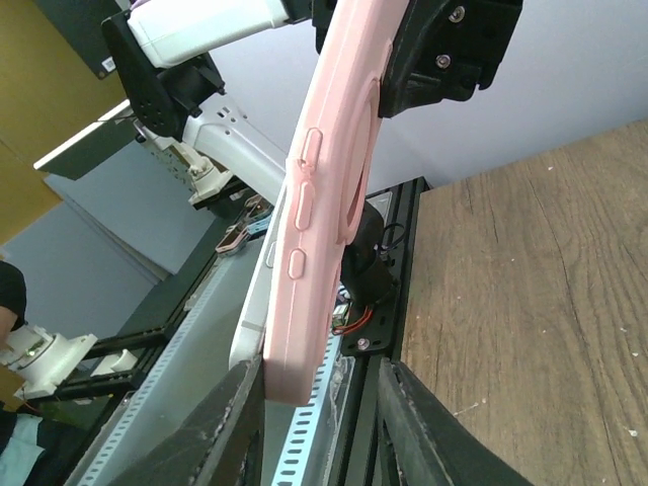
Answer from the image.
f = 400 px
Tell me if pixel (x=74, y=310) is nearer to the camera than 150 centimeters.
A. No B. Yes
A
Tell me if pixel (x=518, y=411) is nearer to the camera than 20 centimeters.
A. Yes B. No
B
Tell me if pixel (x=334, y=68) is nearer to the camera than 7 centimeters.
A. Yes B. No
B
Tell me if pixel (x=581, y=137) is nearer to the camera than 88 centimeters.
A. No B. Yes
B
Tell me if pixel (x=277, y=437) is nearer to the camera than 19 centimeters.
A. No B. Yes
A
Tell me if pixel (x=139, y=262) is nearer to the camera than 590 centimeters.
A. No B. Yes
B
